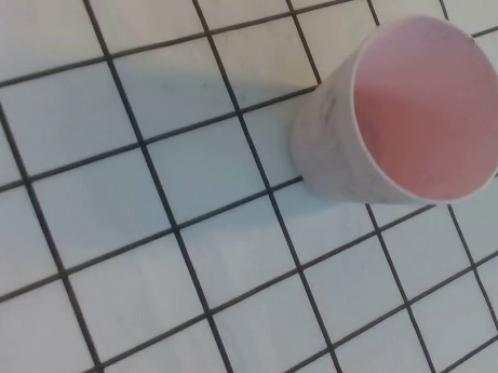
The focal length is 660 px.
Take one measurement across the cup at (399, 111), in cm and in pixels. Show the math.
True span ≈ 7.6 cm
Edge pixels: (399, 21), (399, 202)
Apparent span = 202 - 21 = 181 px
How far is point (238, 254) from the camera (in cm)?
32.3
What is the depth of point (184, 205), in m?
0.31
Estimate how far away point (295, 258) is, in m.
0.34
